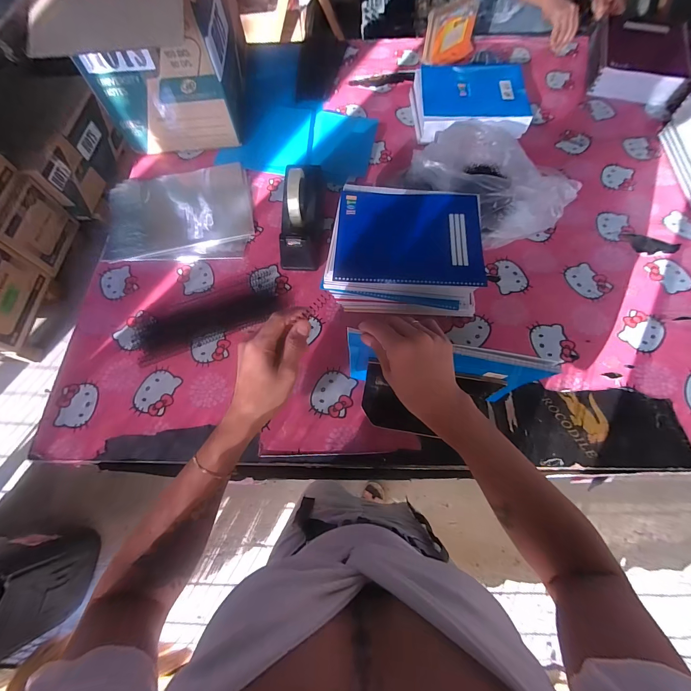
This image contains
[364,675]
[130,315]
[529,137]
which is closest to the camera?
[364,675]

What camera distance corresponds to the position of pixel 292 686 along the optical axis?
188 millimetres

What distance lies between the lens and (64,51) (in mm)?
625

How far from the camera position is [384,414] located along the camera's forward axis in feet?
1.84

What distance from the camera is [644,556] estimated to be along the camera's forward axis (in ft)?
4.19

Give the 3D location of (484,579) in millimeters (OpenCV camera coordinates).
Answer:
(515, 868, 1205)

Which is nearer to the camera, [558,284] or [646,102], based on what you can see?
[558,284]

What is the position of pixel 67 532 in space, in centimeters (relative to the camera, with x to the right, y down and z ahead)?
(-124.9, 84.1, 145.9)

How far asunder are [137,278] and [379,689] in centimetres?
78.0

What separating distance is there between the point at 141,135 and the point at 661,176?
49.73 inches

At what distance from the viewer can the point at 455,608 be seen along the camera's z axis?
8.76 inches

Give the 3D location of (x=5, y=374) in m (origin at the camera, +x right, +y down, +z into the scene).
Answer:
(-1.727, 0.146, 1.652)

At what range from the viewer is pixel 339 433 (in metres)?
0.56

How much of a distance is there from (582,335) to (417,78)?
2.532 ft

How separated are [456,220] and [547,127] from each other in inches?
21.73

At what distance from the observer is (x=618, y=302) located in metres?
0.64

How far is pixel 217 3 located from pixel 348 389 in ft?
2.96

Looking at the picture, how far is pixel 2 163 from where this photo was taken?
1.50 meters

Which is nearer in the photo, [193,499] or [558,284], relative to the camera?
[193,499]

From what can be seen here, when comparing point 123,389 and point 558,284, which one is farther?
point 558,284

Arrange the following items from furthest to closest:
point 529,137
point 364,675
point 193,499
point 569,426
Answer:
point 529,137 > point 569,426 > point 193,499 > point 364,675

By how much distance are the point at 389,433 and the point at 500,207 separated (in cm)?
47.8

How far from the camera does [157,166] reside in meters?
0.86
